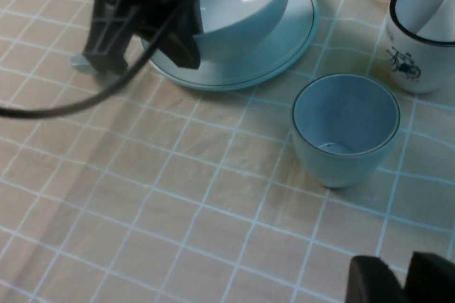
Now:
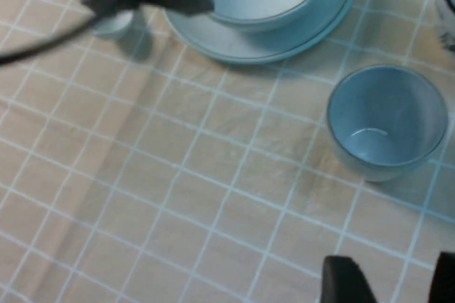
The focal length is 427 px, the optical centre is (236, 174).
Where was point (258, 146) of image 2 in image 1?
[228, 165]
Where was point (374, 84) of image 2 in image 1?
[333, 94]
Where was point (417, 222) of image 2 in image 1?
[381, 227]
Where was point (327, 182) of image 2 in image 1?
[295, 194]
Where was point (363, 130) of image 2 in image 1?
[327, 144]
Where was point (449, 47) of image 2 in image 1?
[399, 67]
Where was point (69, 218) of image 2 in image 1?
[33, 242]
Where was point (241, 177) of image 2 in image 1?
[211, 194]
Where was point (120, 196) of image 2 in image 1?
[89, 217]
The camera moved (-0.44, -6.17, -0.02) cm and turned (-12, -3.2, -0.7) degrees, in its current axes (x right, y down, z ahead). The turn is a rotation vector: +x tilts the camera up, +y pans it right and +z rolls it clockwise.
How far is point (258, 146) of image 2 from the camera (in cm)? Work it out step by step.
In image 1: (228, 165)
Lens distortion: small
Without the rotation = (228, 165) rotated by (12, 3.2, 0.7) degrees = (253, 74)
Shift in y = 74 − 146 = -72 px
Pixels from centre = 74 − 174 = -100 px
Depth = (focal length × move down − pixels from centre × move ahead) / shift = (427 × (-6.17) − (-100) × (-0.02)) / (-72) = (-2634.59 − 2) / (-72) = -2636.59 / (-72) = 36.6 cm
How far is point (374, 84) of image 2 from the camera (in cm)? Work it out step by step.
In image 1: (333, 94)
Lens distortion: small
Without the rotation = (333, 94) rotated by (12, 3.2, 0.7) degrees = (367, -4)
Shift in y = -4 − 84 = -88 px
Pixels from centre = -4 − 174 = -178 px
Depth = (focal length × move down − pixels from centre × move ahead) / shift = (427 × (-6.17) − (-178) × (-0.02)) / (-88) = (-2634.59 − 3.56) / (-88) = -2638.15 / (-88) = 30.0 cm
